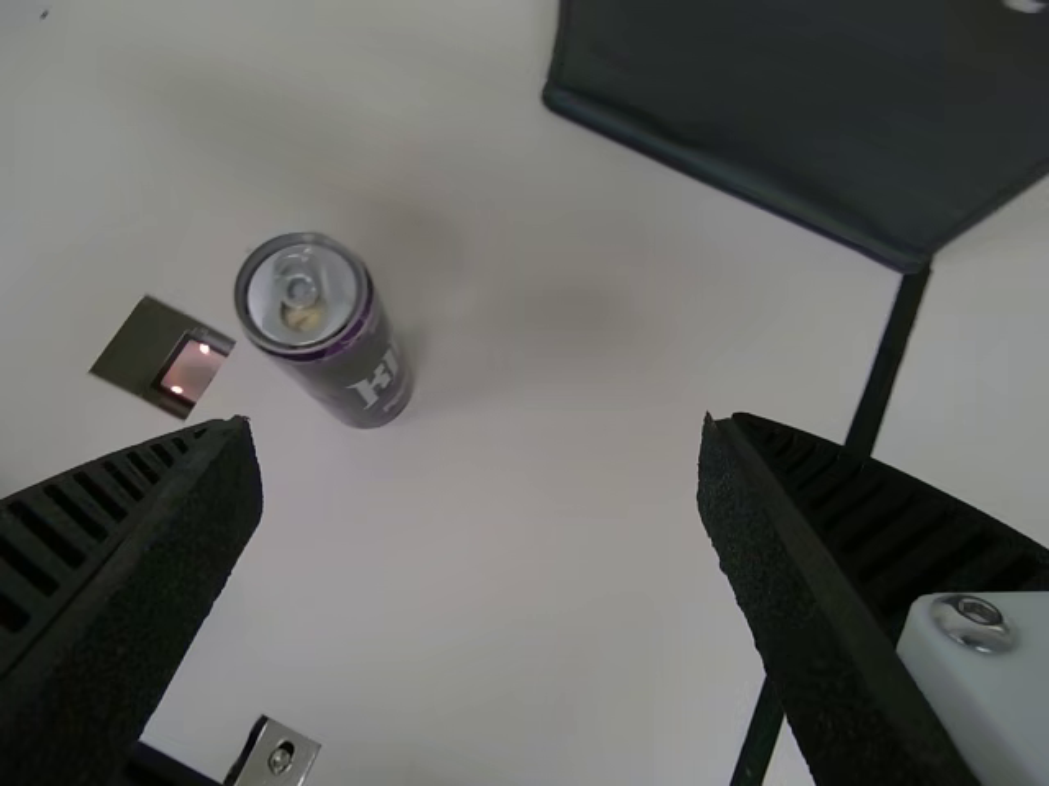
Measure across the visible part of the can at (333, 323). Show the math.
Physical size ≈ 5.1 cm
Opposite edges: (290, 372), (371, 282)
Size in the image = √((371 − 290)² + (372 − 282)²) = 121 px
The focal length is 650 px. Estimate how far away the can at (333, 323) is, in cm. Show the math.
Distance from the camera = focal length × physical size / size in the image = 650 × 5.1 / 121 = 27.4 cm
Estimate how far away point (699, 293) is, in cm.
44.0
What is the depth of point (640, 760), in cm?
36.5
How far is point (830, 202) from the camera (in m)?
0.44
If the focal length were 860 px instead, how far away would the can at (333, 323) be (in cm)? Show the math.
Distance from the camera = focal length × physical size / size in the image = 860 × 5.1 / 121 = 36.2 cm
